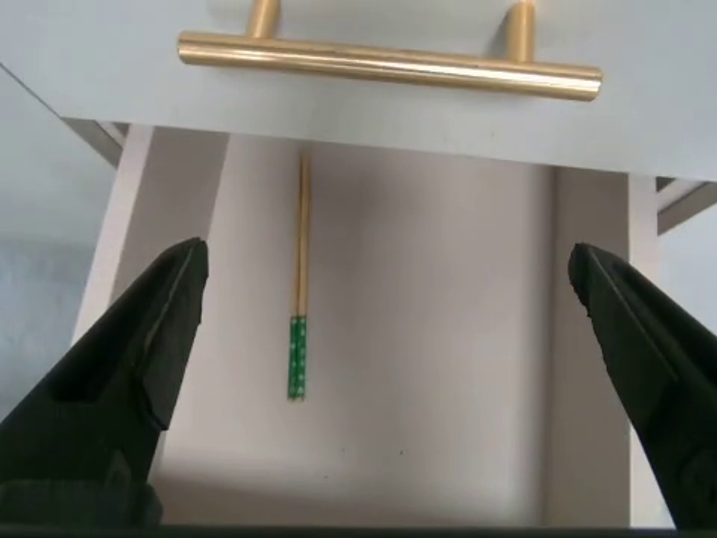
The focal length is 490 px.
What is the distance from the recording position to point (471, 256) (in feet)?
1.421

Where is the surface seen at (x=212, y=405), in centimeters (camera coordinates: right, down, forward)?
(-12.8, 12.0, 42.9)

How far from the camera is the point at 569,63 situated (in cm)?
19.8

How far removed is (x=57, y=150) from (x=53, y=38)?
137 mm

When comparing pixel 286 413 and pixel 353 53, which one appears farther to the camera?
pixel 286 413

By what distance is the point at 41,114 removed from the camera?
11.37 inches

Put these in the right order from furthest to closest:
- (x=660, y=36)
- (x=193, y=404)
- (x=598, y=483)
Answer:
(x=193, y=404)
(x=598, y=483)
(x=660, y=36)

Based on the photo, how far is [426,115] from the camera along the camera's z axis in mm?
248

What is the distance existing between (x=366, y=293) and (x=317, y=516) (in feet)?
0.627

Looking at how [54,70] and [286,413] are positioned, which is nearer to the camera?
[54,70]

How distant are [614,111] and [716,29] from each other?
0.055m

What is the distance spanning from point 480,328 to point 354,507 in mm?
184

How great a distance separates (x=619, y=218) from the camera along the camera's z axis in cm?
31.3

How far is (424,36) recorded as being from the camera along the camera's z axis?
192 millimetres

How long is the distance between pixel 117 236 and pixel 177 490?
0.235 m

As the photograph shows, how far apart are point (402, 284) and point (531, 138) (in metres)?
0.205

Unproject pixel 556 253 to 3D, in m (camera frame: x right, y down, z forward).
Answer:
(0.169, -0.014, 0.419)

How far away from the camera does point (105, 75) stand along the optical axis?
9.62 inches

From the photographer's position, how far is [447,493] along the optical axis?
404mm

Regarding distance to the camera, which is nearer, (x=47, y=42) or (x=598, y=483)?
(x=47, y=42)

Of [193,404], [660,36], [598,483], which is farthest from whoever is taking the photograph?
[193,404]

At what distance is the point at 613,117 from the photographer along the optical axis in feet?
0.756

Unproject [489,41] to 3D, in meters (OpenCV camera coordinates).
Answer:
(0.051, -0.089, 0.191)
